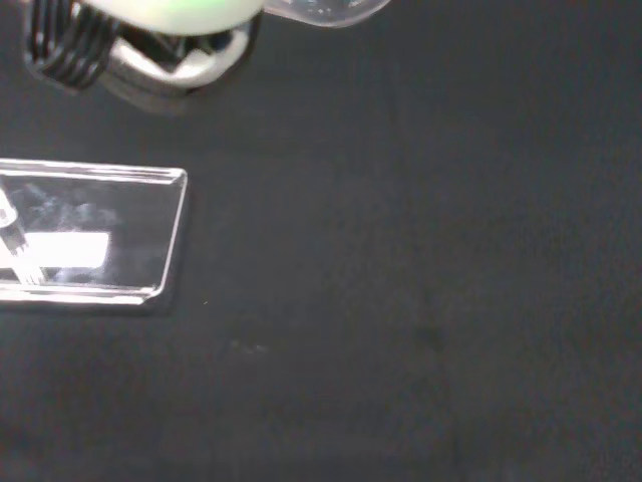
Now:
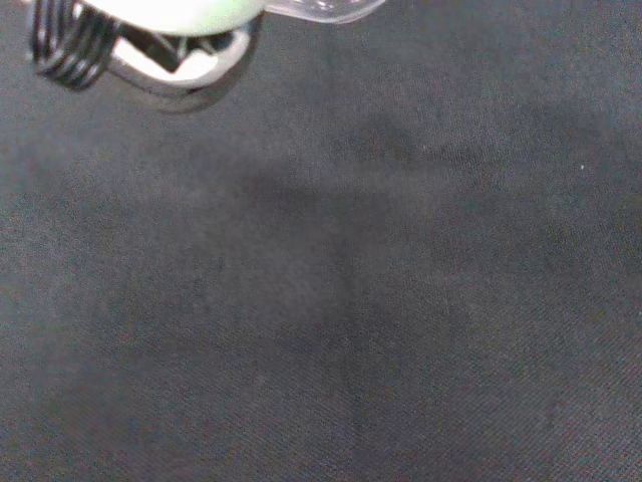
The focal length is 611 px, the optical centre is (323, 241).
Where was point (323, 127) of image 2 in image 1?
[412, 231]
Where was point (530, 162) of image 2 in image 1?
[511, 254]
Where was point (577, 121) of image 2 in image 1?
[532, 235]
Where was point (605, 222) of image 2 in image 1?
[545, 283]
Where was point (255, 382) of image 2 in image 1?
[397, 344]
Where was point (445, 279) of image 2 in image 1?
[476, 305]
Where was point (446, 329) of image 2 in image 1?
[477, 326]
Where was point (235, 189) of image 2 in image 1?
[374, 260]
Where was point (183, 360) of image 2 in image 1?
[364, 335]
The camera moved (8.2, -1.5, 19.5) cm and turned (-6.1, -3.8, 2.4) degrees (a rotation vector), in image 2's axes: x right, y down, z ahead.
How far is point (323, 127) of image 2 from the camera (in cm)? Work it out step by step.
Same point in image 1: (412, 231)
Lens distortion: small
Corrected for the turn = (412, 231) rotated by (6.1, 3.8, -2.4) degrees = (453, 160)
Shift in x = 453 - 323 = 130 px
Pixels from centre = 453 - 323 = 130 px
Depth = (focal length * move right - pixels from centre * move ahead) / shift = (611 * 8.2 - 130 * 19.5) / 130 = (5010.2 - 2535) / 130 = 2475.2 / 130 = 19.0 cm
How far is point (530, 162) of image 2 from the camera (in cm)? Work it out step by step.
Same point in image 1: (511, 254)
Lens distortion: small
Corrected for the turn = (511, 254) rotated by (6.1, 3.8, -2.4) degrees = (556, 179)
Shift in x = 556 - 530 = 26 px
Pixels from centre = 556 - 323 = 233 px
Depth = (focal length * move right - pixels from centre * move ahead) / shift = (611 * 8.2 - 233 * 19.5) / 26 = (5010.2 - 4543.5) / 26 = 466.7 / 26 = 17.9 cm
